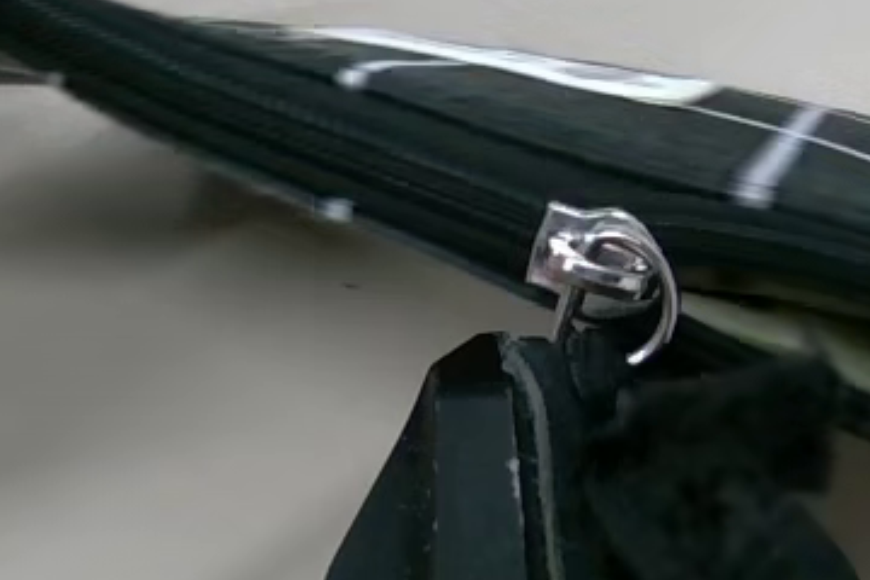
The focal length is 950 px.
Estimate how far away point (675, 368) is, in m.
0.086
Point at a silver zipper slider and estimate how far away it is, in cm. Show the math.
Position in the image: (595, 264)
Edge pixels: (532, 254), (677, 307)
Apparent size = √((677 − 532)² + (307 − 254)²) = 154 px
Physical size ≈ 1.4 cm
Distance = focal length × physical size / apparent size = 950 × 1.4 / 154 = 8.6 cm
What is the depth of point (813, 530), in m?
0.069
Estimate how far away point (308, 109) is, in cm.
10.5
